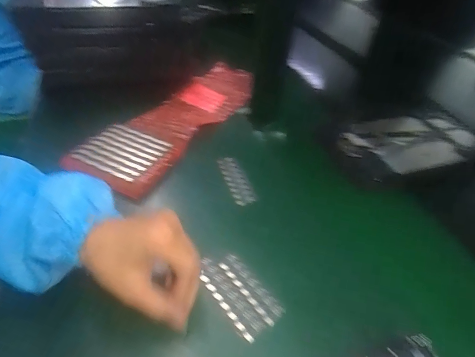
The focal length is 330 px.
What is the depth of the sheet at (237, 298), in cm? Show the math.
Opposite edges: (204, 257), (263, 331)
Physical size ≈ 9.5 cm
Apparent size = √((263 - 204)² + (331 - 257)²) = 95 px
Distance = focal length × physical size / apparent size = 330 × 9.5 / 95 = 33.0 cm
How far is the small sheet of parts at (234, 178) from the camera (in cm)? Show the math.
Opposite edges: (225, 157), (248, 204)
Physical size ≈ 7.4 cm
Apparent size = √((248 - 225)² + (204 - 157)²) = 52 px
Distance = focal length × physical size / apparent size = 330 × 7.4 / 52 = 47.0 cm
